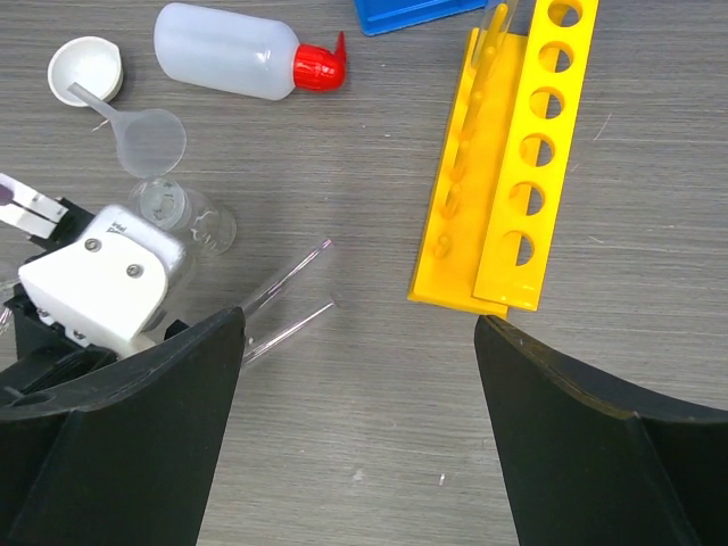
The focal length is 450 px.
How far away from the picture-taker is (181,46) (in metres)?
0.346

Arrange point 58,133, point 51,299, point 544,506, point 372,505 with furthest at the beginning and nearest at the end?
point 58,133 → point 372,505 → point 51,299 → point 544,506

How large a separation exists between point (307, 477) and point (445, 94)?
333 mm

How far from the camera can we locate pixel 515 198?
0.901 ft

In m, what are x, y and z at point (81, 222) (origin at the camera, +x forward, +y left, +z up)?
(0.180, 0.116, 0.021)

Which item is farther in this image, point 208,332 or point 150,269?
point 150,269

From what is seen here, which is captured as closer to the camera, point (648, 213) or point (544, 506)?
point (544, 506)

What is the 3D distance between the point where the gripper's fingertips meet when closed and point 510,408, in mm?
56

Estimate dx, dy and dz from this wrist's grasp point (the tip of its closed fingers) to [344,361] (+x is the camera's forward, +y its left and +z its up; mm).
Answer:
(208, 15, -53)

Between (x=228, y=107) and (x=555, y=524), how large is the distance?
1.294 feet

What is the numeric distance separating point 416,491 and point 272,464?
0.378 feet

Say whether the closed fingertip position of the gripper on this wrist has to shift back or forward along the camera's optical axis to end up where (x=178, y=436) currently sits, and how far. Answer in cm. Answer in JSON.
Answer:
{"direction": "back", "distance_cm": 5.0}

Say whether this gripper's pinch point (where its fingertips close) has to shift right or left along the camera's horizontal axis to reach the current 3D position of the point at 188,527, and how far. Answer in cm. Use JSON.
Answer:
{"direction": "left", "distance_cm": 4.0}

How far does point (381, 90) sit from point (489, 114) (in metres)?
0.096

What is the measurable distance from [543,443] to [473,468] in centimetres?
27.5

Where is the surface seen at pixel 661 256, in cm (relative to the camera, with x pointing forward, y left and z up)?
(34.9, -23.4, 1.3)

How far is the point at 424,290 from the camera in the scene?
0.346 meters

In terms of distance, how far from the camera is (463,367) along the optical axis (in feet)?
1.148

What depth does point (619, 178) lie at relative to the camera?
0.359 metres

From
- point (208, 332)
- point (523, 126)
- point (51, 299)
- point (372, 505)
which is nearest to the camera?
point (208, 332)

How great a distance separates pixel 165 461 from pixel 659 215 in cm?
38.9

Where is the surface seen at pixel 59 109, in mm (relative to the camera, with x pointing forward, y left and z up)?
(403, 280, 149)

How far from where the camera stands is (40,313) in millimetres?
205

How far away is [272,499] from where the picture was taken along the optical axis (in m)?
0.348

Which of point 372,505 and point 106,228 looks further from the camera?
point 372,505

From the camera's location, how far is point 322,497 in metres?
0.346

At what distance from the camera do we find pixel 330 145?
38.0cm
